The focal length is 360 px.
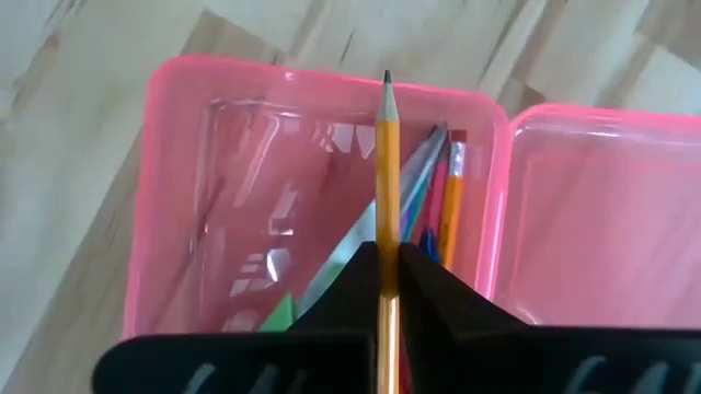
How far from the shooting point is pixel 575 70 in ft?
0.548

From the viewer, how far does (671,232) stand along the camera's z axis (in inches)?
6.93

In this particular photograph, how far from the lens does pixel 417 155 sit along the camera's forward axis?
158 millimetres

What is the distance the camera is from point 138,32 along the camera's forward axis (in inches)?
5.85

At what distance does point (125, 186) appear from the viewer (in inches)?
5.95

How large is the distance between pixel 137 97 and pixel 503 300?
0.189 meters

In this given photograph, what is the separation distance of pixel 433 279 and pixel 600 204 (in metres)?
0.139

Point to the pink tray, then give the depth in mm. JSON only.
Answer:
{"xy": [175, 197], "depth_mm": 153}

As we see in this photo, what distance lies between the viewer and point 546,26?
0.165 m

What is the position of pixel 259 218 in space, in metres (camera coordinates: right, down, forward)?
(-0.044, 0.009, 0.157)

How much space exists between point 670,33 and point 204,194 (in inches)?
9.18

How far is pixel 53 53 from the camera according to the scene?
146mm

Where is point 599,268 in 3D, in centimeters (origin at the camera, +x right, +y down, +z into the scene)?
(11.9, 3.5, 17.3)

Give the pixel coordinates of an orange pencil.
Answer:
(386, 164)

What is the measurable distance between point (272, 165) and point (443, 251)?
0.086 meters

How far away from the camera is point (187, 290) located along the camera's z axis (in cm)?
15.5

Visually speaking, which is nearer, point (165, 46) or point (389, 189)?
point (389, 189)

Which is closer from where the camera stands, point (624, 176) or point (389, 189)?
point (389, 189)

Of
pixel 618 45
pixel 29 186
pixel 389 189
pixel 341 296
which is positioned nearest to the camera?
pixel 341 296
